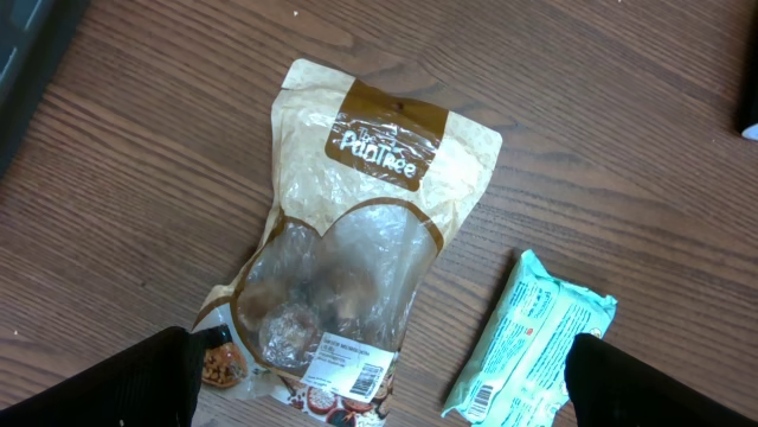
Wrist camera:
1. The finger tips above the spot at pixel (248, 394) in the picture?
Yes.
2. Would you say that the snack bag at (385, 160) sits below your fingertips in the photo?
No.
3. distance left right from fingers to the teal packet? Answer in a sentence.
The horizontal offset in the image from the tool tip to the teal packet is 0.089 m to the right.
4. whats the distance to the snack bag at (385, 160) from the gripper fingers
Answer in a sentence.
Measured from the fingertips, the snack bag at (385, 160) is 0.172 m away.
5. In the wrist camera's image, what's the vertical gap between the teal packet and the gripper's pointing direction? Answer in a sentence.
Seen from the wrist camera, the teal packet sits off the gripper axis vertically, at 0.154 m down.
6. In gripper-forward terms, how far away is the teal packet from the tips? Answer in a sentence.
Depth-wise, along the approach, the teal packet lies in front of the fingers by 0.111 m.
